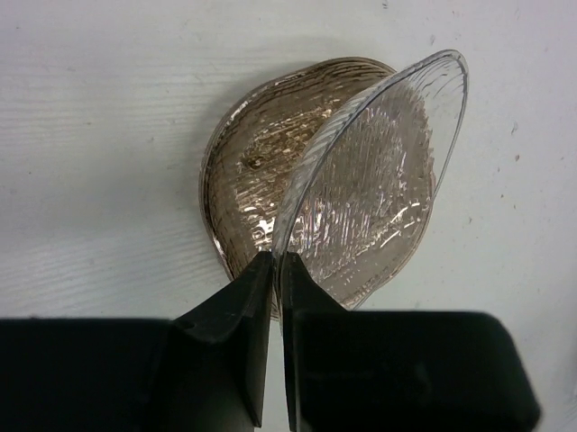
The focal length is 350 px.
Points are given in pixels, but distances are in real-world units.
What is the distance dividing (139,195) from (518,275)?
366 millimetres

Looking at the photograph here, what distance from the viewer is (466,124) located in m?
0.262

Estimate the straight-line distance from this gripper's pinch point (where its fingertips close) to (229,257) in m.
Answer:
0.052

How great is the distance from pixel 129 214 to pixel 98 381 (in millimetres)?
160

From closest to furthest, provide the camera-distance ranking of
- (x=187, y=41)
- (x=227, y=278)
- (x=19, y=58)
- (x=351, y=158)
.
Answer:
1. (x=19, y=58)
2. (x=187, y=41)
3. (x=351, y=158)
4. (x=227, y=278)

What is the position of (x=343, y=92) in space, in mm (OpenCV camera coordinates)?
(27, -66, 179)

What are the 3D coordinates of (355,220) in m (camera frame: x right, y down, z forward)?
(0.038, 0.000, 0.207)

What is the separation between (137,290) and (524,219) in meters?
0.339

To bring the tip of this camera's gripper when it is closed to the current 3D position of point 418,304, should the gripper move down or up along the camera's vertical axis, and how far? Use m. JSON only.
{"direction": "down", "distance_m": 0.055}

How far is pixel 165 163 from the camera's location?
177mm

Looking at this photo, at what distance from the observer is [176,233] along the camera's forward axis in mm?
190

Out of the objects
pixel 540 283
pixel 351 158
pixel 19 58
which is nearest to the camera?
pixel 19 58

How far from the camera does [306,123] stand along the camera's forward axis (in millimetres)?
181

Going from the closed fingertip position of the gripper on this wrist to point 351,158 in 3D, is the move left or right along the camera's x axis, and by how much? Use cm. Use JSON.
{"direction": "right", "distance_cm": 3.8}

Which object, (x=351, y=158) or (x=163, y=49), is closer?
(x=163, y=49)

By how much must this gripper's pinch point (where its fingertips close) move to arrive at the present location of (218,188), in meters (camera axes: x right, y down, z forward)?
(-0.029, -0.032, 0.022)

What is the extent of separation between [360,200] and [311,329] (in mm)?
170

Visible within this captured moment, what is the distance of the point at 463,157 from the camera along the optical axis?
0.888 ft

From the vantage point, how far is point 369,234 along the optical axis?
215mm

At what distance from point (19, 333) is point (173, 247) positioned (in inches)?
6.41

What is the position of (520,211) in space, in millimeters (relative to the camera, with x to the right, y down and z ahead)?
(214, -9, 326)

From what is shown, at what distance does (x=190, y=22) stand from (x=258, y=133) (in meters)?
0.060

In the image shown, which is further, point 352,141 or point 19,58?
point 352,141

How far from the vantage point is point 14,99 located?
144 millimetres

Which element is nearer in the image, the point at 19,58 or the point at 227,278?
the point at 19,58

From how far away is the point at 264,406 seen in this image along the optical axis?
0.254 m

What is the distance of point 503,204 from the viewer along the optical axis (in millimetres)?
312
